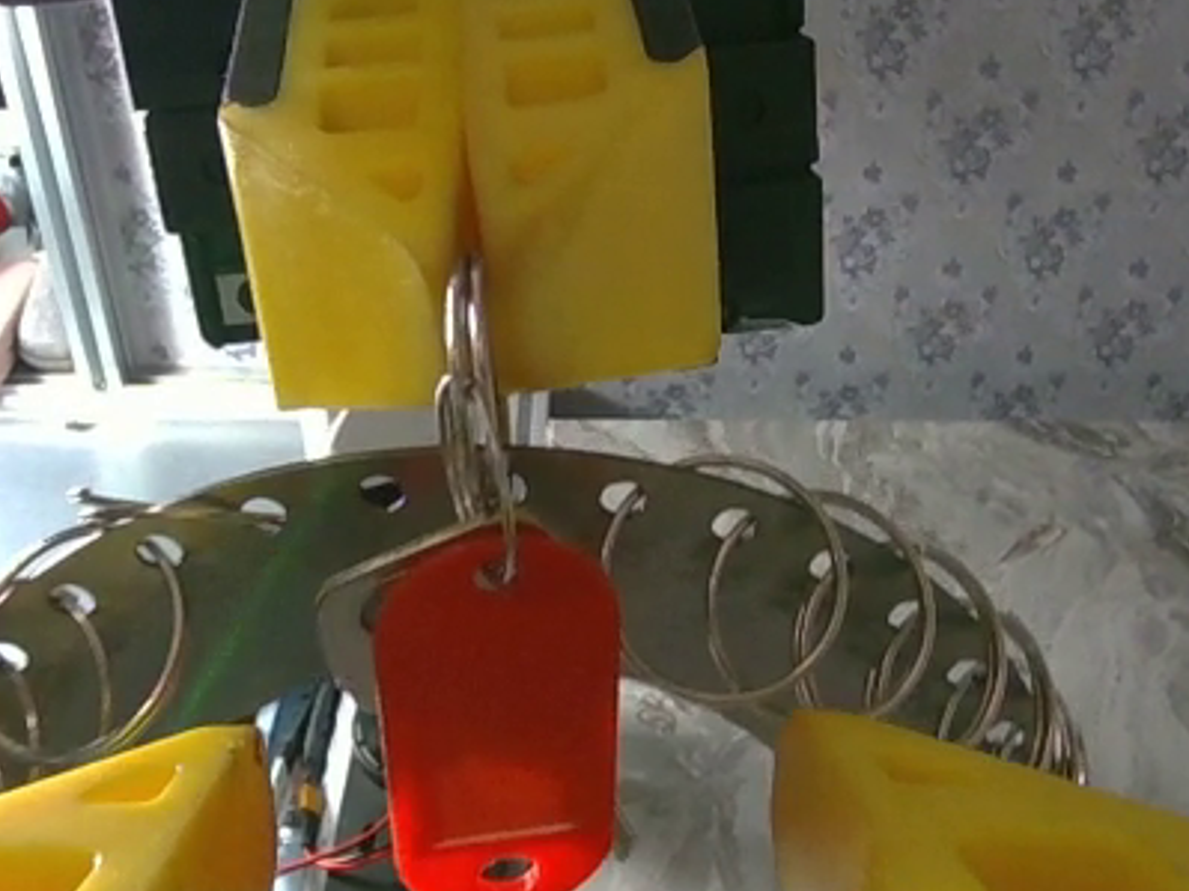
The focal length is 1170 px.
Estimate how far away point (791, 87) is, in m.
0.173
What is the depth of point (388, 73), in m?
0.121
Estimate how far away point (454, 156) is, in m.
0.110
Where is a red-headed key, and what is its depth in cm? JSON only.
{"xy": [496, 674], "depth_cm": 10.1}
